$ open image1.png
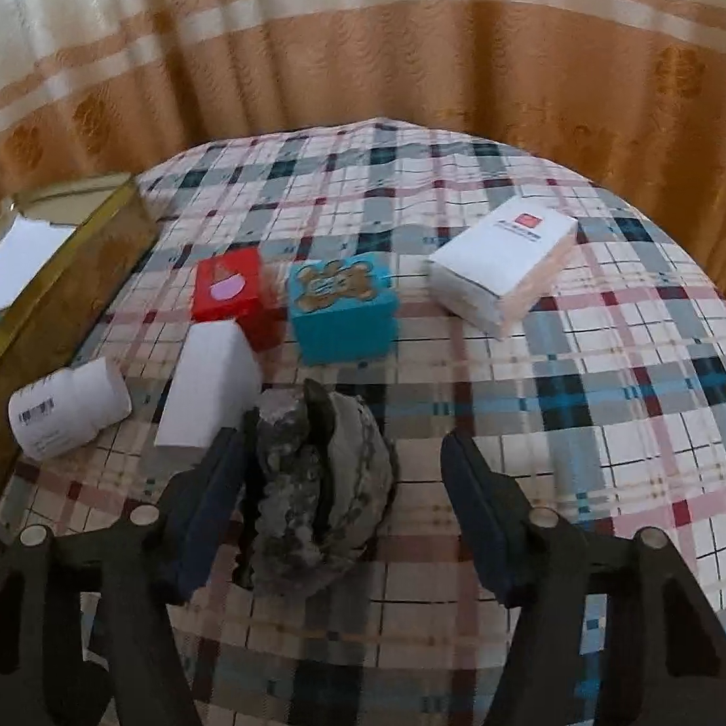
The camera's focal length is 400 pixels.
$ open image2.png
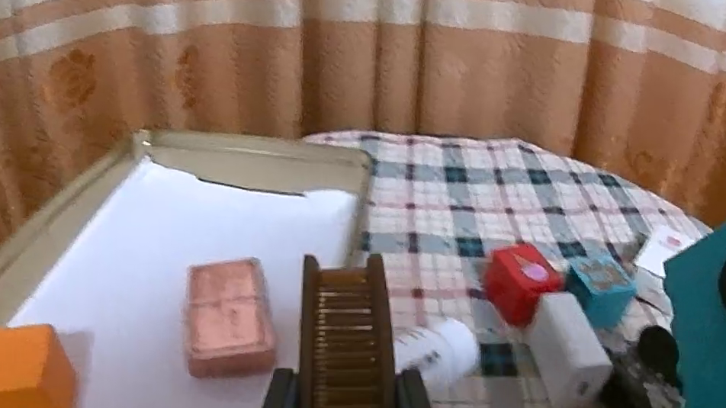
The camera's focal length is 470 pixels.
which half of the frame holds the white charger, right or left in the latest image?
Right

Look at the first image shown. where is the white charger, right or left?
Left

